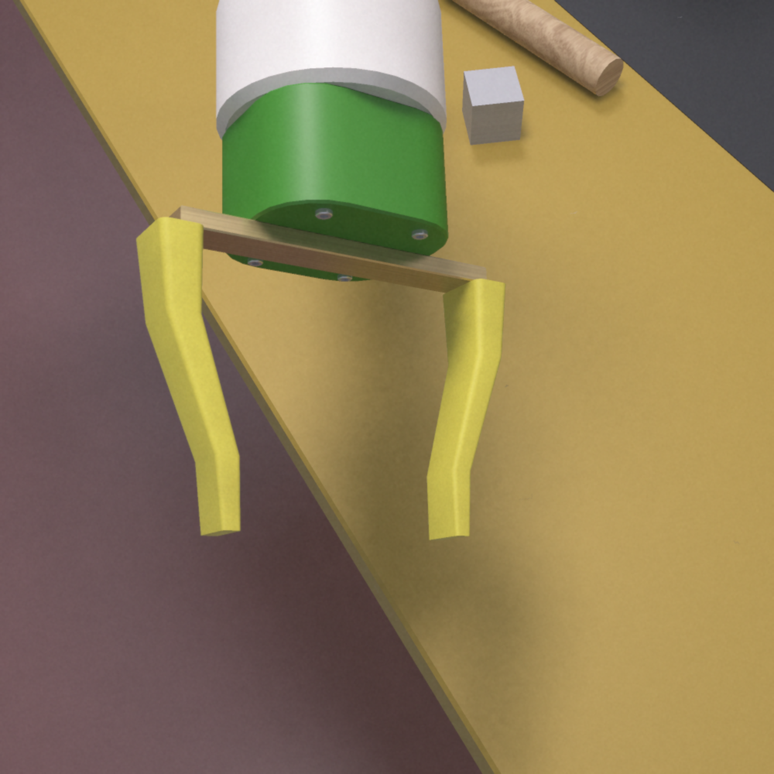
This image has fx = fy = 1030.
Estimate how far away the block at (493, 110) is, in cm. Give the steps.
Real size ≈ 4.1 cm
Endpoints: (489, 69), (496, 141)
Size in the image = √((496 - 489)² + (141 - 69)²) = 72 px
Distance = focal length × real size / size in the image = 1030 × 4.1 / 72 = 58.7 cm
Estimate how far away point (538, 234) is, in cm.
57.2
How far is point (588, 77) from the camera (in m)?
0.618
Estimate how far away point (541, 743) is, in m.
0.421
